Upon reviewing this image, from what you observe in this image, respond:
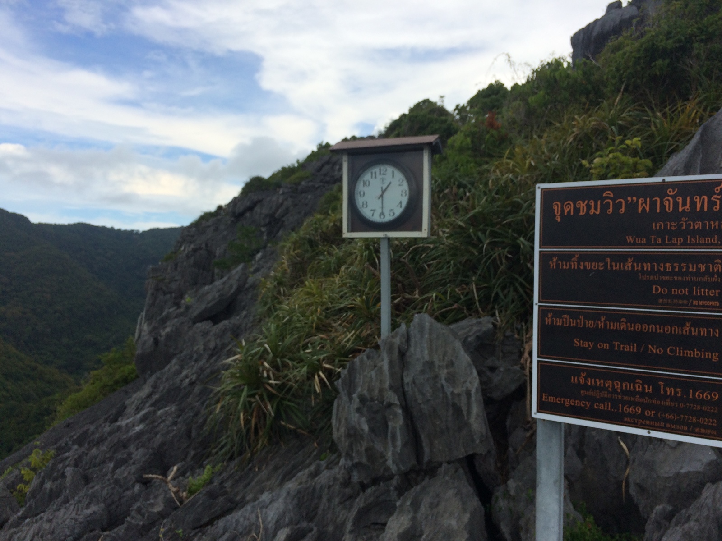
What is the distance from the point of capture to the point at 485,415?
3766mm

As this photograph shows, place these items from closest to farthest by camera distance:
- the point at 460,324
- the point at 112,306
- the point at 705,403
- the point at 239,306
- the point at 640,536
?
the point at 705,403
the point at 640,536
the point at 460,324
the point at 239,306
the point at 112,306

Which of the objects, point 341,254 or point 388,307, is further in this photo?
point 341,254

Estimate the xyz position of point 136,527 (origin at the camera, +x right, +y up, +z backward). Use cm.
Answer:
(-225, -259, -496)

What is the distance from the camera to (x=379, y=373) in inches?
162

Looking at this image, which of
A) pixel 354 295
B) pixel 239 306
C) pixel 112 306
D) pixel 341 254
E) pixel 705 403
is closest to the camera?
pixel 705 403

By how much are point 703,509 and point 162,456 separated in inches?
220

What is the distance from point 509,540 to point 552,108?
681 cm

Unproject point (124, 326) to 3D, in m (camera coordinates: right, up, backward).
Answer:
(-27.79, -6.60, -57.94)

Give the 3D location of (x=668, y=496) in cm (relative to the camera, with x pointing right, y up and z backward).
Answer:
(202, -148, -324)

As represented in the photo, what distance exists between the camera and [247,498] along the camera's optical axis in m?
4.90

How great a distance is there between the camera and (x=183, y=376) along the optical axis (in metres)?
7.55

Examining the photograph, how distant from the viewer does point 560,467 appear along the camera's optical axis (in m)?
3.13

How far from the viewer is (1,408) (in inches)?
1473

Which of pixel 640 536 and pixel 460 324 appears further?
pixel 460 324

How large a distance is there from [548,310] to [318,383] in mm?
2795

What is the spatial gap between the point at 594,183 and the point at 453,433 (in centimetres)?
207

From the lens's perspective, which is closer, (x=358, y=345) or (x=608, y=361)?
(x=608, y=361)

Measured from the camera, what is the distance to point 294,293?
7.80 meters

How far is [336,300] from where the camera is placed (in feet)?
21.2

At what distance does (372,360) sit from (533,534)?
1762mm

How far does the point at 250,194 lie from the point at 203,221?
418 cm

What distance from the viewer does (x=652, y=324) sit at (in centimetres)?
276
